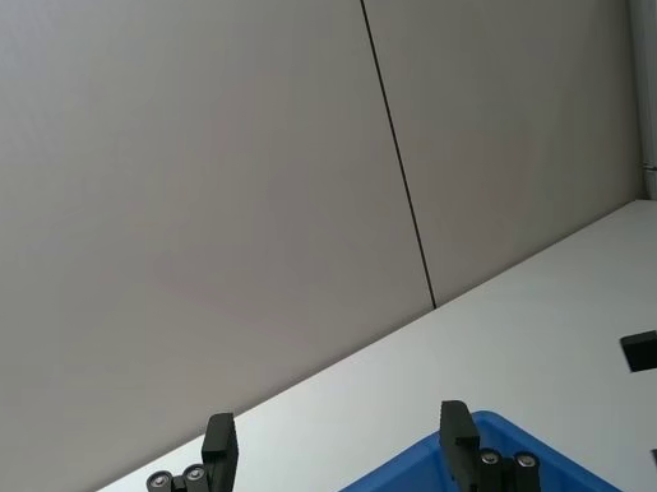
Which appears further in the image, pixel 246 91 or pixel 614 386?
pixel 246 91

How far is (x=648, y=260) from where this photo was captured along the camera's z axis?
617mm

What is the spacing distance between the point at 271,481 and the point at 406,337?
0.801 feet

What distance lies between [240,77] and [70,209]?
20.4cm

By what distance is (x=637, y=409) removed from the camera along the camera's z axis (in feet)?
1.323

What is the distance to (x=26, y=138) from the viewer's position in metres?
0.417

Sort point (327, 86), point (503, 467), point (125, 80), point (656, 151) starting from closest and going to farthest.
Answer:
point (503, 467) → point (125, 80) → point (327, 86) → point (656, 151)

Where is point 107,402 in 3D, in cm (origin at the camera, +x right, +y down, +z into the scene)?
(-21.1, 15.0, 46.9)

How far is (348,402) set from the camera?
50.9 centimetres

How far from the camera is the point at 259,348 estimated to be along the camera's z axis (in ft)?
1.779

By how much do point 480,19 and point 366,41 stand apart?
0.539 ft

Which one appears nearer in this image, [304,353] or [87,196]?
[87,196]

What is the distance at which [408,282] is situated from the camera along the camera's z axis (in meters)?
0.628

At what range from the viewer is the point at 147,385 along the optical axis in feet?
1.596

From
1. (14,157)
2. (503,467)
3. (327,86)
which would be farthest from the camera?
(327,86)

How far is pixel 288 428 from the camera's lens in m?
0.491

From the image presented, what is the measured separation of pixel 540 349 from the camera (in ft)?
1.673

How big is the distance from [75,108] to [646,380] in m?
0.545

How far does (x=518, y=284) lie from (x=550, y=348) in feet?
0.499

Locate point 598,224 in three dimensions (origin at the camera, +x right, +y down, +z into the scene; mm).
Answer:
(399, -31, 753)

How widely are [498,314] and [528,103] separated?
288 millimetres

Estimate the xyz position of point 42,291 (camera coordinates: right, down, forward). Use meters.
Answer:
(-0.254, 0.040, 0.435)

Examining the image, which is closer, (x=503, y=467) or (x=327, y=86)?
(x=503, y=467)
